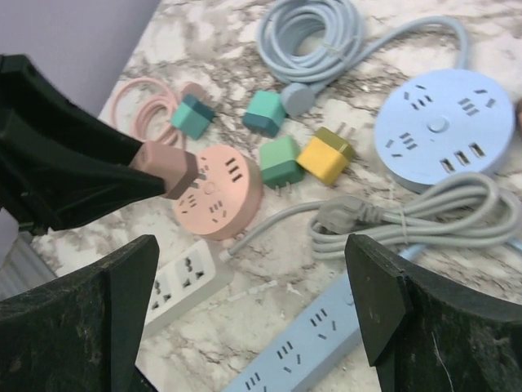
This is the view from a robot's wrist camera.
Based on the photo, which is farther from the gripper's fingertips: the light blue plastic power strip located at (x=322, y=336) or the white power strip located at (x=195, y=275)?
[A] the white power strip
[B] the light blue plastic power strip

A

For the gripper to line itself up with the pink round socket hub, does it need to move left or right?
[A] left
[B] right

A

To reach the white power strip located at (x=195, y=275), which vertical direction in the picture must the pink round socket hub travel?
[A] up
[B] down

B

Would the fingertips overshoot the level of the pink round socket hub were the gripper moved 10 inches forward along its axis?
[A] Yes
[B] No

A

